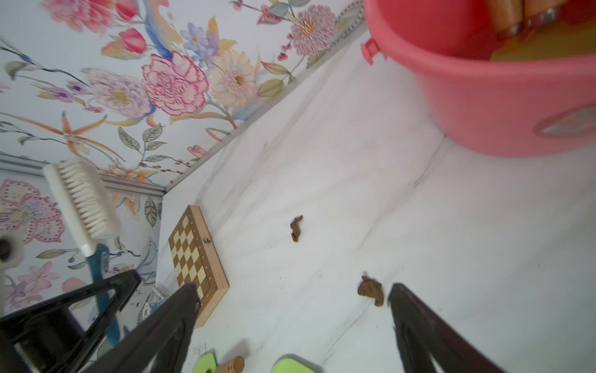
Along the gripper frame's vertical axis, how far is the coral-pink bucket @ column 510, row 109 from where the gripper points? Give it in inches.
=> up by 2.6
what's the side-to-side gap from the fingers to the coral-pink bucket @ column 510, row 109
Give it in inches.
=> right by 5.5
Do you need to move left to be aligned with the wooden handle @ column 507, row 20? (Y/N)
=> N
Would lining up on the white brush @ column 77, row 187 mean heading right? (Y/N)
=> N
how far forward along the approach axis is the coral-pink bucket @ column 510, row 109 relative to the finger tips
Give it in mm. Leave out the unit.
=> 77
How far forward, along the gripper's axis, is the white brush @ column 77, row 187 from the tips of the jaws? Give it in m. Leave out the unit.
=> 0.111
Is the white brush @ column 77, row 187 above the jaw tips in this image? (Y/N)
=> Y
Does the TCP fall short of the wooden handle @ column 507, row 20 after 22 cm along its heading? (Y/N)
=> N
